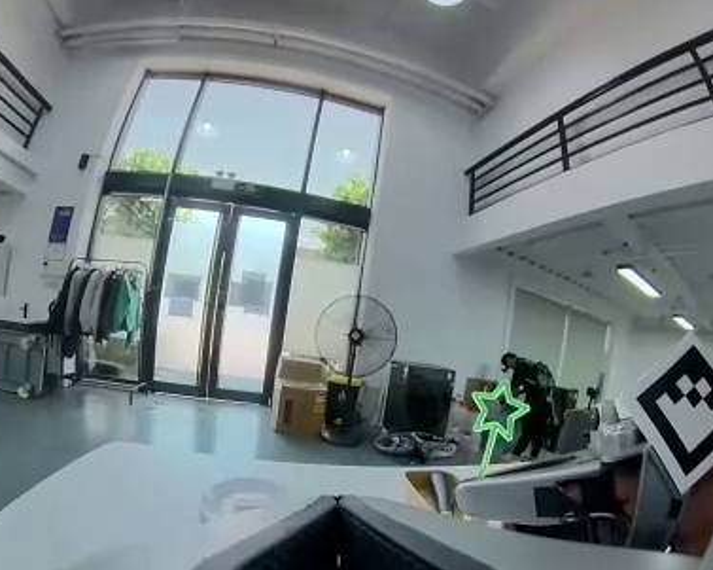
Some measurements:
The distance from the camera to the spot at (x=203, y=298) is 3.4 m.
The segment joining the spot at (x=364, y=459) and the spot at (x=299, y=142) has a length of 4.1 m.
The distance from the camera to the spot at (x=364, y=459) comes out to 2.3 m.
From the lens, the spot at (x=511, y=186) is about 3.6 m away.
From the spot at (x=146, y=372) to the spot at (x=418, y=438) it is 3.5 m.
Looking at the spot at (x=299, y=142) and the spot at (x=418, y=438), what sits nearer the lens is the spot at (x=418, y=438).
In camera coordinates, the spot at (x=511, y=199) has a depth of 3.3 m.
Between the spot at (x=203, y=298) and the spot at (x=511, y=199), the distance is 3.9 m.
